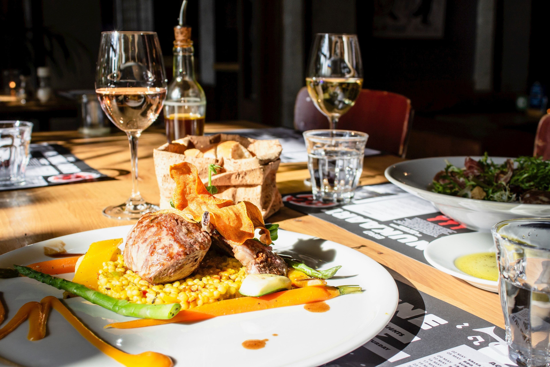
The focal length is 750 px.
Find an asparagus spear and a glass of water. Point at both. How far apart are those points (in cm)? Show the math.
Asparagus spear: at (105, 298), depth ≈ 61.9 cm
Glass of water: at (335, 163), depth ≈ 95.5 cm
Difference in the image plane ≈ 24.6 cm
Depth difference = 95.5 - 61.9 = 33.6 cm
Straight-line distance = sqrt(difference in the image plane^2 + depth difference^2) = sqrt(24.6^2 + 33.6^2) = 41.6 cm
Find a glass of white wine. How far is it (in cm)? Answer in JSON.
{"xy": [130, 99], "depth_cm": 86.2}
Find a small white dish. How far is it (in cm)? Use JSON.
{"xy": [458, 249], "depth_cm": 72.2}
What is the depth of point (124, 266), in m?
0.678
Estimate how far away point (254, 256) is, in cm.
65.7
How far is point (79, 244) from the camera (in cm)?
73.7
